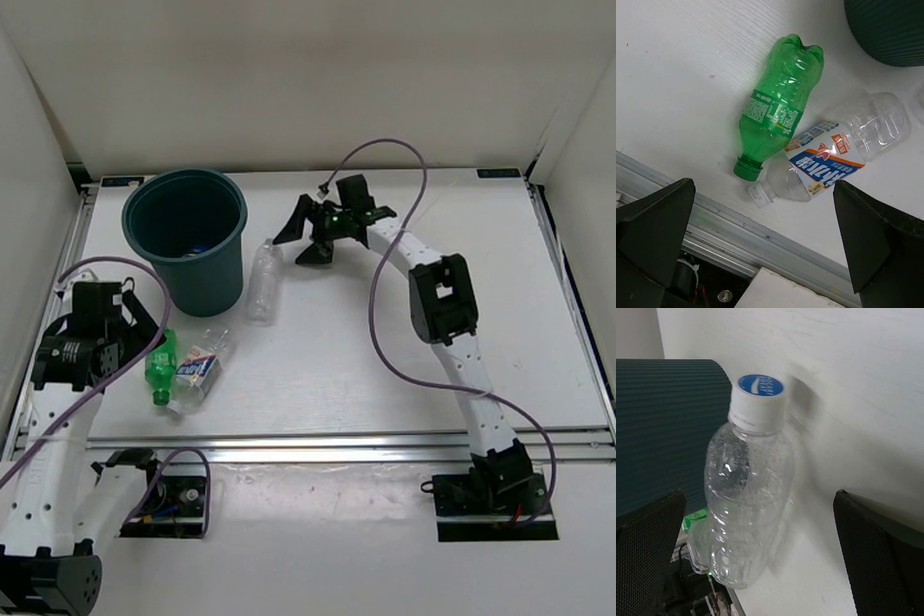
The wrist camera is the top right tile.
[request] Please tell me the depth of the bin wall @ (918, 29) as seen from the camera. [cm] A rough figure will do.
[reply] Maybe 20 centimetres.
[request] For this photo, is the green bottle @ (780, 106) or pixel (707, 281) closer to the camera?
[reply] The green bottle @ (780, 106), by the look of it.
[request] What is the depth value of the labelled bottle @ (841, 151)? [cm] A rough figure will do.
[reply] Around 27 centimetres.
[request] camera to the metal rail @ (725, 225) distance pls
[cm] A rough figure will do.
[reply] That's 34 centimetres.
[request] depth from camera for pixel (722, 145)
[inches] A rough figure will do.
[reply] Estimated at 12 inches.
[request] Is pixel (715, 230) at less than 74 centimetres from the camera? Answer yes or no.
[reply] Yes
